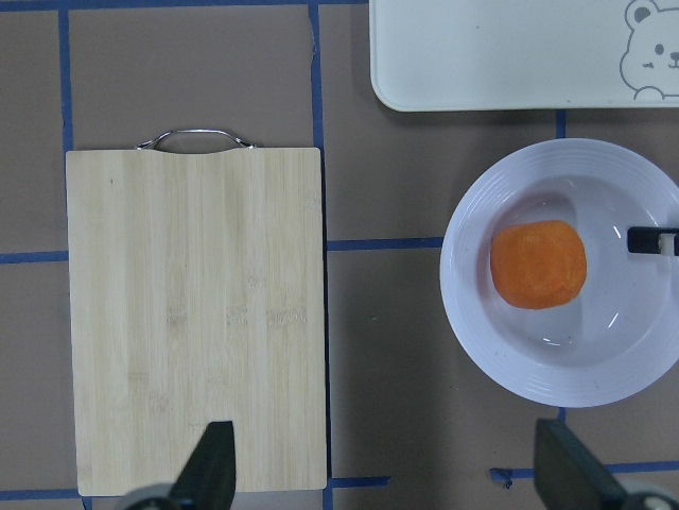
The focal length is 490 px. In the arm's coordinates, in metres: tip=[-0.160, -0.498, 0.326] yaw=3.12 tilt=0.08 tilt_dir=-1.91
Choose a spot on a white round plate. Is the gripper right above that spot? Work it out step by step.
White round plate: at (595, 350)
Where the gripper would land: (347, 304)
Error right in the picture ≈ 0.249 m
Error up in the picture ≈ -0.049 m
Picture right, in the arm's axes = (cos(yaw), sin(yaw)) = (cos(3.12), sin(3.12)) = (-1.000, 0.022)
Picture up, in the arm's axes = (-sin(yaw), cos(yaw)) = (-0.022, -1.000)
Move = error right · picture right + error up · picture up = 0.249 · (-1.000, 0.022) + (-0.049) · (-0.022, -1.000) = (-0.248, 0.054) m
New position = tip + move = (-0.160, -0.498) + (-0.248, 0.054) = (-0.408, -0.444) m
Length of the move = √((-0.248)² + 0.054²) = 0.254 m
Lined up (within 0.02 m)? 0.254 ≥ 0.02, so no
